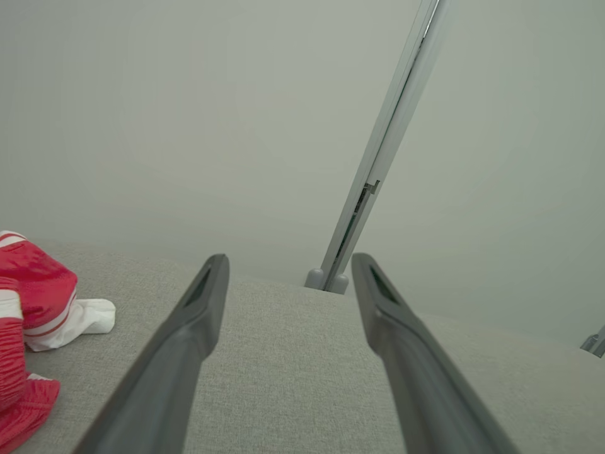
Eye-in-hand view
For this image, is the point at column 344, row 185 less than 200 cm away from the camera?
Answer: yes
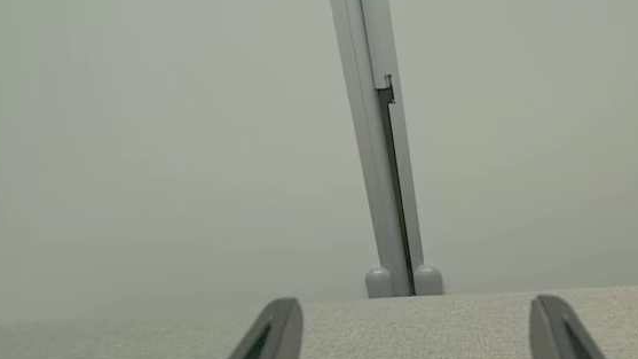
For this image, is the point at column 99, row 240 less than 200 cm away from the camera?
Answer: yes
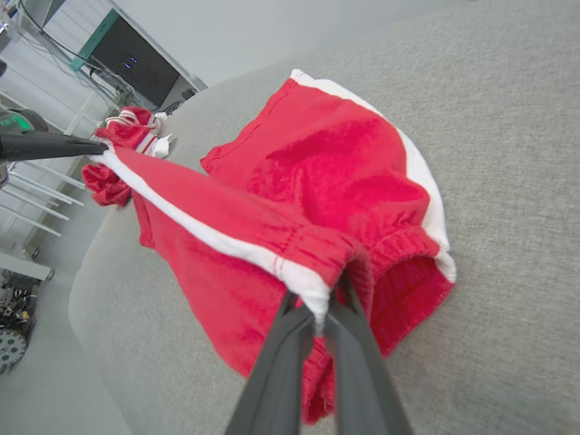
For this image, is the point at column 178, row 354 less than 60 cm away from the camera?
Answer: yes
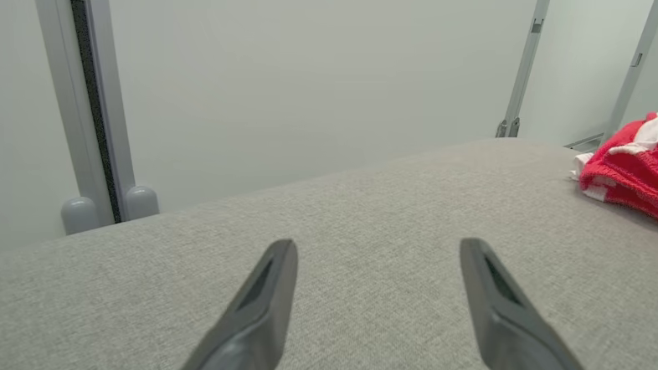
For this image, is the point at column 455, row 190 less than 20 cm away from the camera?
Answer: no
